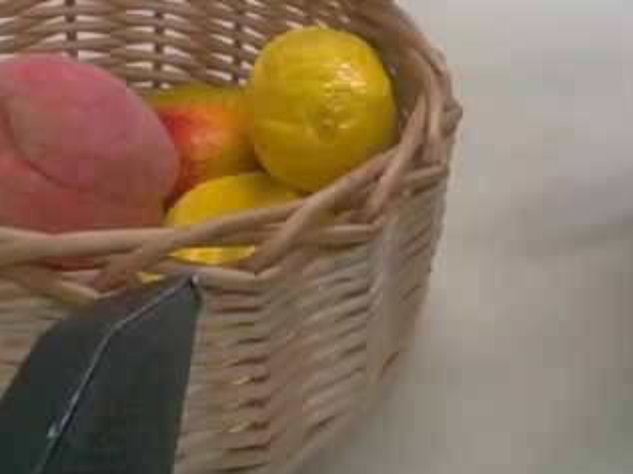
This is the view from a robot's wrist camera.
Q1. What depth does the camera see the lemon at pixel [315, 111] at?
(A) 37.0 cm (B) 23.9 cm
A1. B

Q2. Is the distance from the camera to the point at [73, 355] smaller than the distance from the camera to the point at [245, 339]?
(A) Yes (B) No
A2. A

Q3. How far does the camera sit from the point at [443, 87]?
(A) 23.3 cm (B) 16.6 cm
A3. A

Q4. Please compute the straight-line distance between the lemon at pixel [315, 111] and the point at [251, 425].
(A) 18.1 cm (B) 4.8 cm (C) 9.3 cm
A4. C

